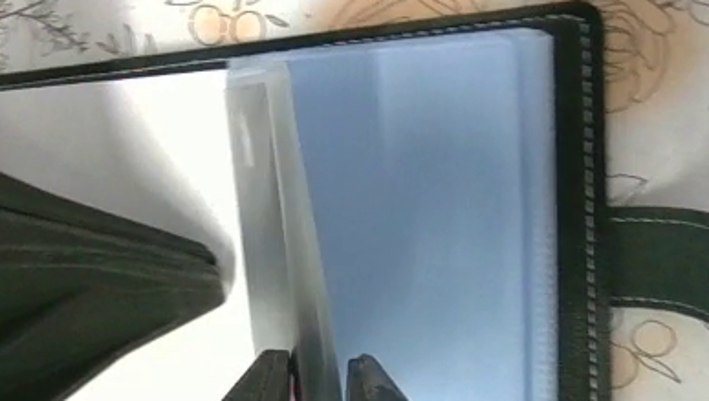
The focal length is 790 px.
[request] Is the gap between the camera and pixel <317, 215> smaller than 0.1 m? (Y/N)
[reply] N
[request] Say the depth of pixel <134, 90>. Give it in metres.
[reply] 0.198 m
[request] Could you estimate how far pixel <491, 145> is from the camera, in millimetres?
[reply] 170 mm
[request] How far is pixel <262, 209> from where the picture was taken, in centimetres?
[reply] 18.1 cm
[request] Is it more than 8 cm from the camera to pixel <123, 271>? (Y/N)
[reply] Y
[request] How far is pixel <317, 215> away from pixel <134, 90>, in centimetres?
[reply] 5.8 cm
